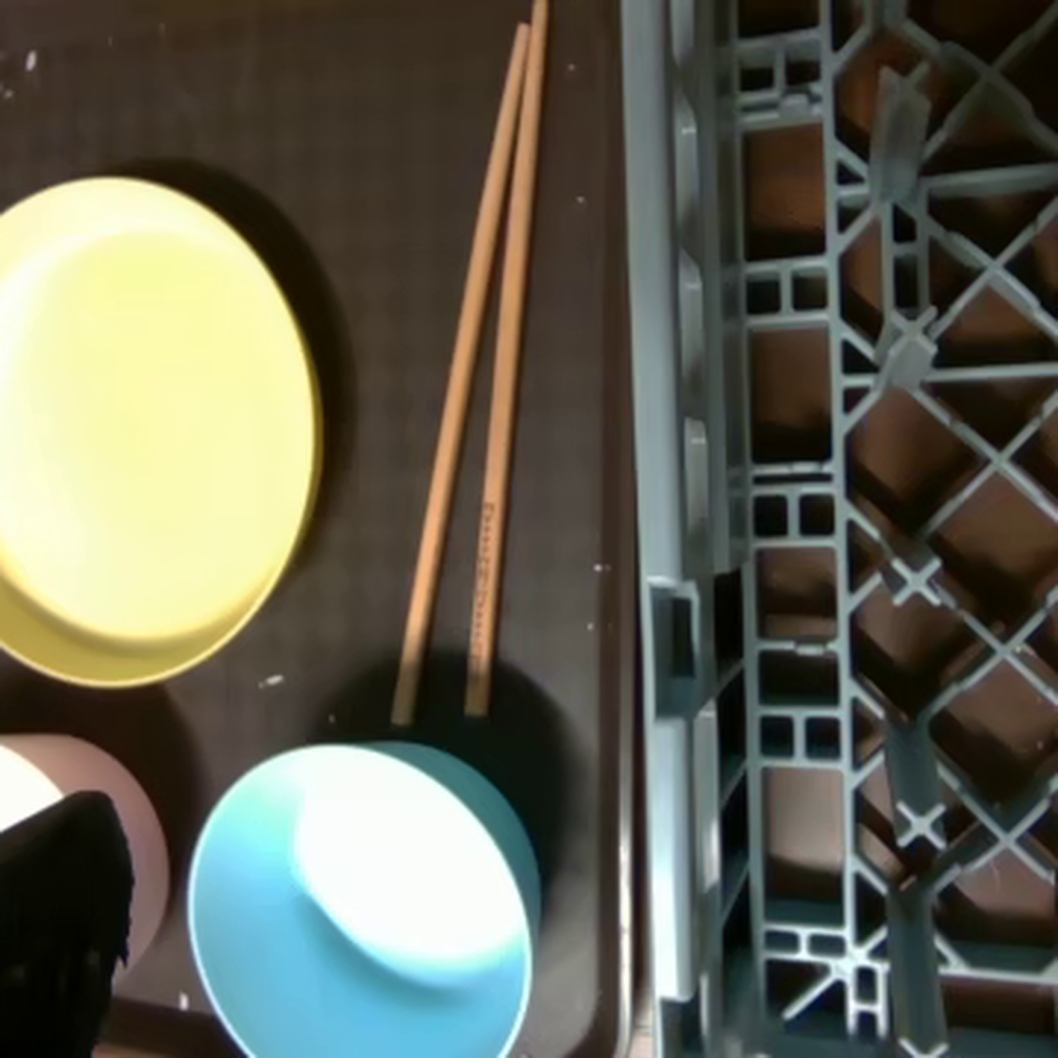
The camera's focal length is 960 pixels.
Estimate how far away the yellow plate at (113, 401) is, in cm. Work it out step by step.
Physical size ≈ 18.6 cm
Edges: (111, 180), (111, 683)
Apparent size = 683 − 180 = 503 px
Distance = focal length × physical size / apparent size = 960 × 18.6 / 503 = 35.5 cm
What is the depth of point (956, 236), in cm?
26.5
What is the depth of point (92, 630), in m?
0.370
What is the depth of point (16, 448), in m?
0.379
